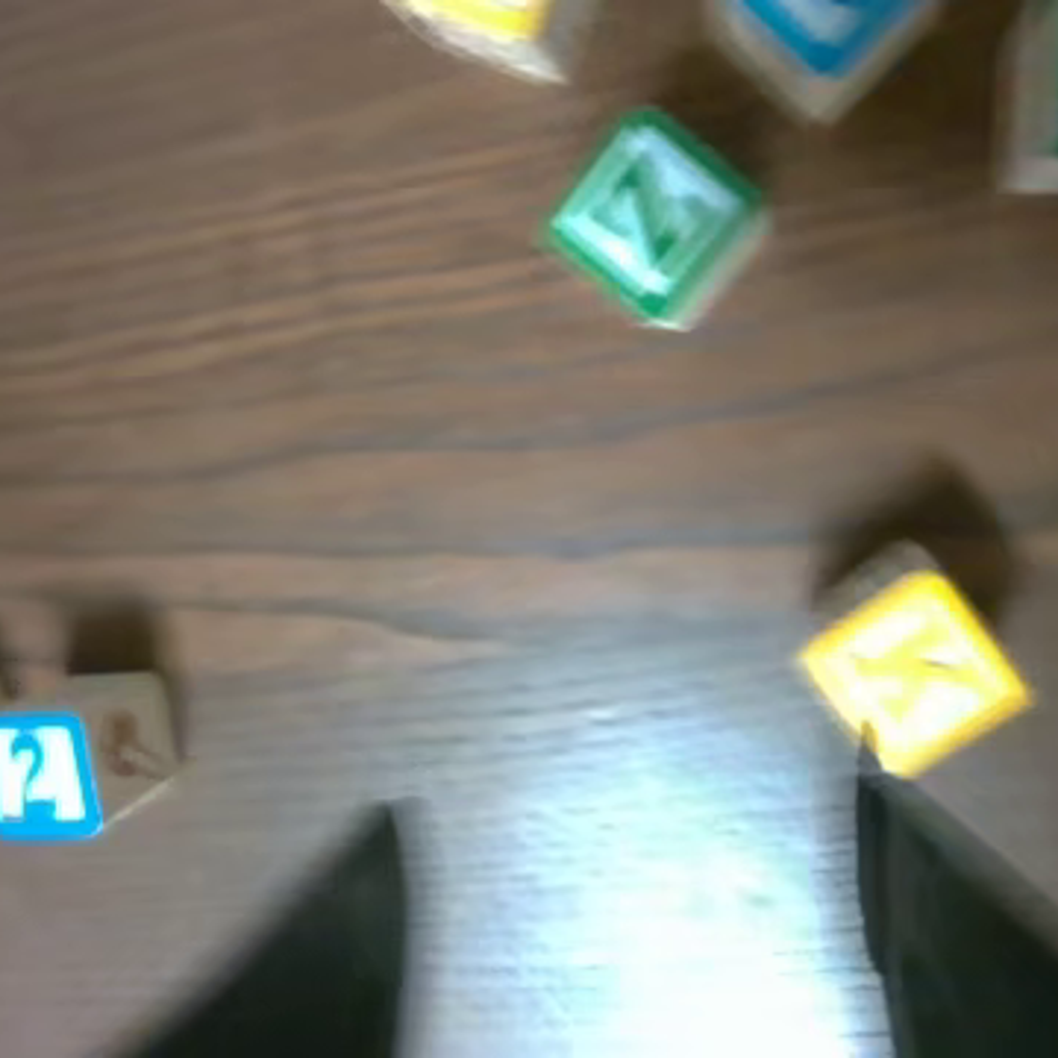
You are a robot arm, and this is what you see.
For the yellow block at <909, 671> to have a smaller x coordinate than the green-edged block at <656, 224>, which way must the x-axis increase across the image: right or left?
A: right
B: left
B
If the gripper ignored the item closer to the image's top edge, which of the green-edged block at <656, 224> or the yellow block at <909, 671> would it pick?
A: the yellow block
B: the green-edged block
A
To slip past the yellow block at <909, 671> without contact, should the gripper travel along the left or right part of the frame?
A: left
B: right
A
